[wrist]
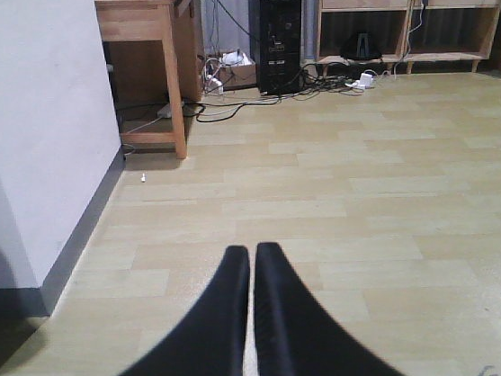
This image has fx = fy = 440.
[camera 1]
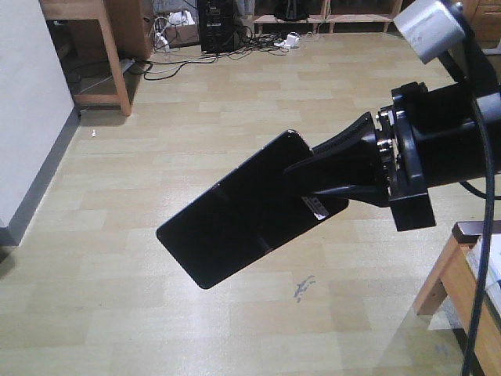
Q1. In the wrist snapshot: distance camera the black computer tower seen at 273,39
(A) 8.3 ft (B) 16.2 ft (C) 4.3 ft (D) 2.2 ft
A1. A

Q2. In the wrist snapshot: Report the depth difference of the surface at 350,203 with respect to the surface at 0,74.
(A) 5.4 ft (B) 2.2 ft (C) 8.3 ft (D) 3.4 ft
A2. B

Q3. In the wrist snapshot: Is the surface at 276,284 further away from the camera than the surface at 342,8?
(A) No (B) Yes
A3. A

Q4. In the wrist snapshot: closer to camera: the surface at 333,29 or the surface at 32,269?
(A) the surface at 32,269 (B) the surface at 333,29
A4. A

